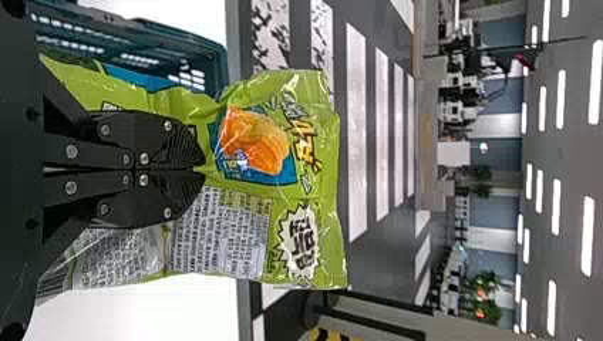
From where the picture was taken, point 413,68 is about five hundred eighty centimetres away.
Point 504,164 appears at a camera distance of one thousand two hundred ninety-eight centimetres.
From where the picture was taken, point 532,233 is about nine hundred forty-seven centimetres away.
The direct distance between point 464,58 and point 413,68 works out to three hundred eighty-four centimetres.
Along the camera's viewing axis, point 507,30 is one thousand two hundred ten centimetres out.
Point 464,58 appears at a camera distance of eight hundred fifty-three centimetres.
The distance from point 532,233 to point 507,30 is eight hundred two centimetres.
